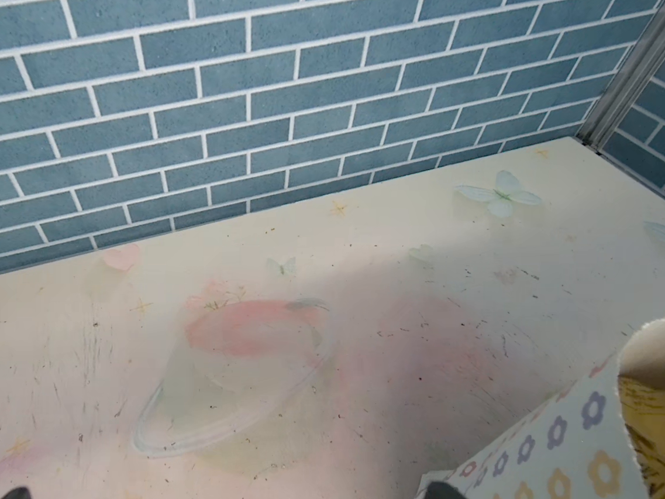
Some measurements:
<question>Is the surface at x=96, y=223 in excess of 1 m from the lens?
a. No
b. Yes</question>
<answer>a</answer>
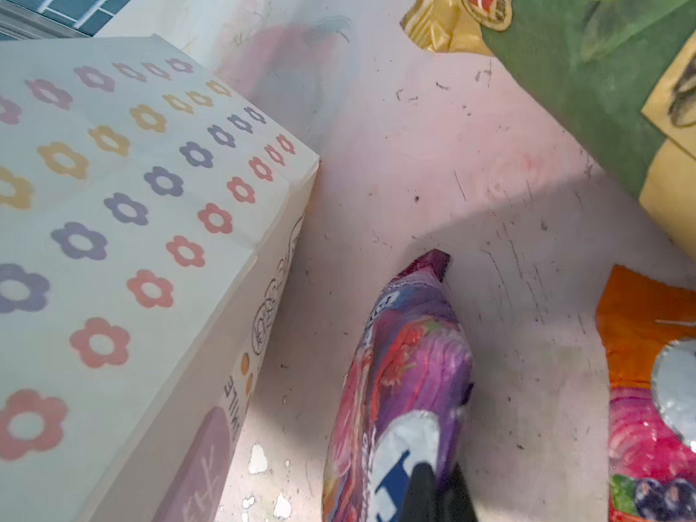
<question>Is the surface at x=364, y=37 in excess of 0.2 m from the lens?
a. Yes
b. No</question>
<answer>a</answer>
